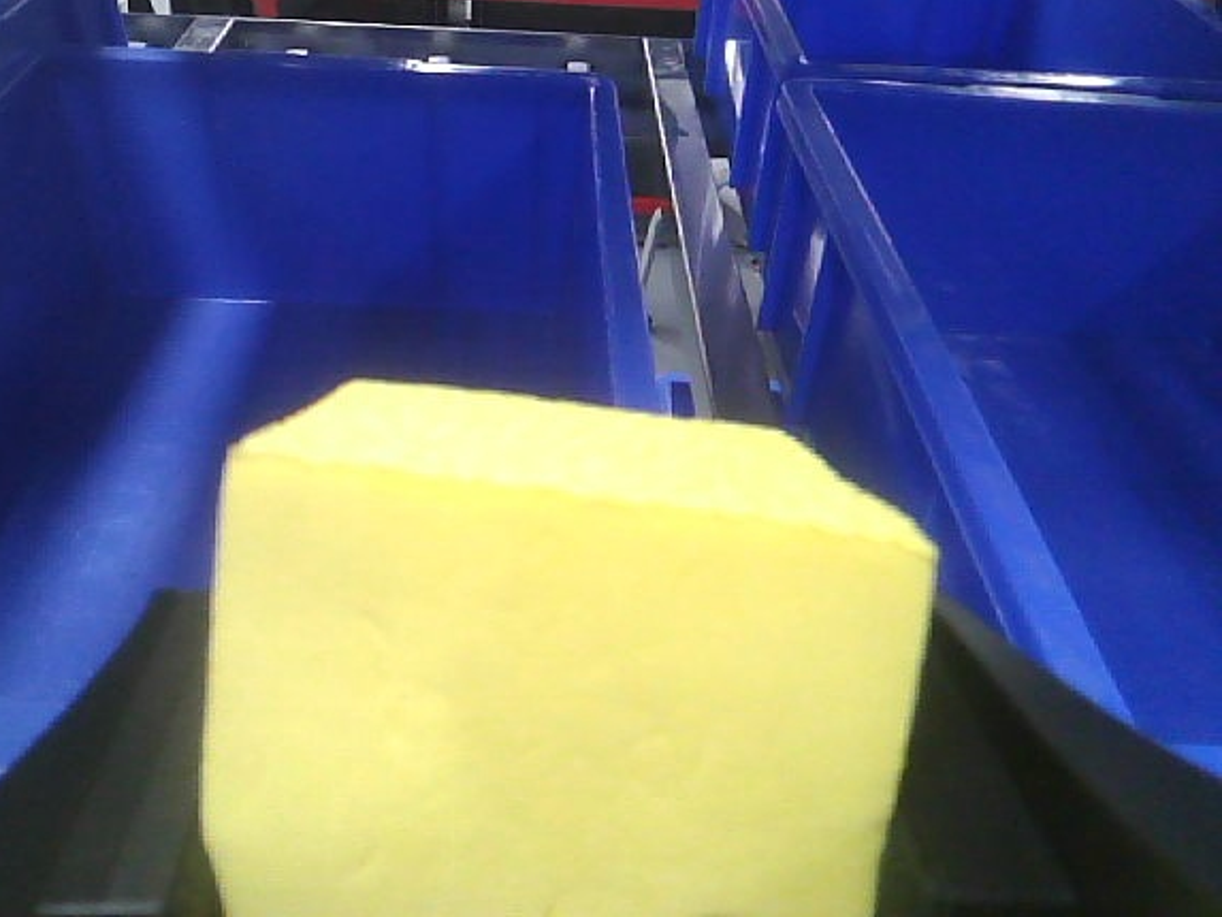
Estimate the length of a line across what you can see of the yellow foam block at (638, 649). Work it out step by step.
Physical span ≈ 5.3 cm
Edges: (210, 649), (924, 649)
Apparent span = 924 - 210 = 714 px
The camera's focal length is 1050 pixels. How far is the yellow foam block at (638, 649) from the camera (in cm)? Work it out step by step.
Distance = focal length × physical span / apparent span = 1050 × 5.3 / 714 = 7.8 cm
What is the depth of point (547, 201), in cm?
66.3
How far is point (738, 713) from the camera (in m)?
0.079
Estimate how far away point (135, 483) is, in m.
0.561
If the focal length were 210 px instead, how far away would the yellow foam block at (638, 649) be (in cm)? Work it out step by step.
Distance = focal length × physical span / apparent span = 210 × 5.3 / 714 = 1.6 cm
